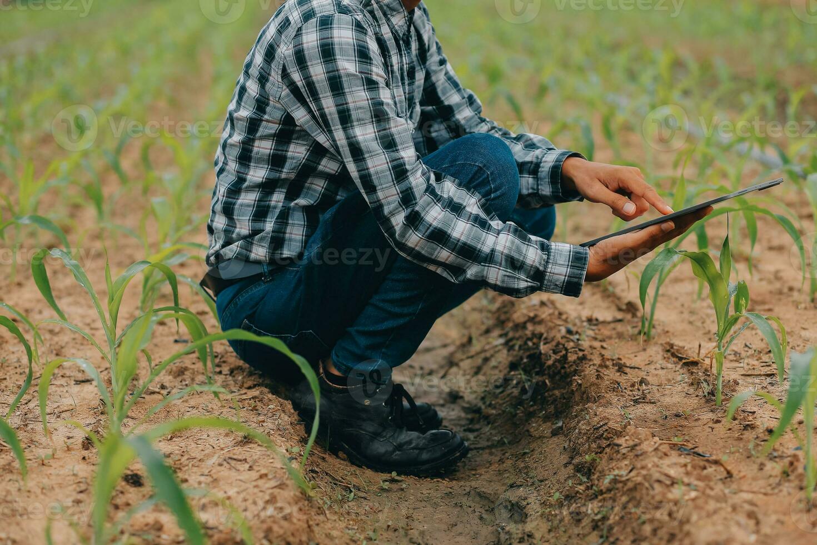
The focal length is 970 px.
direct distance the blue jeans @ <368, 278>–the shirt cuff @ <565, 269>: 0.28 m
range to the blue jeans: 1.35 m
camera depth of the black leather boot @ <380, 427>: 1.42 m
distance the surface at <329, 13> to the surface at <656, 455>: 0.68 m
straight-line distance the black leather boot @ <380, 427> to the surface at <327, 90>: 0.51 m
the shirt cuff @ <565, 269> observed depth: 1.24 m
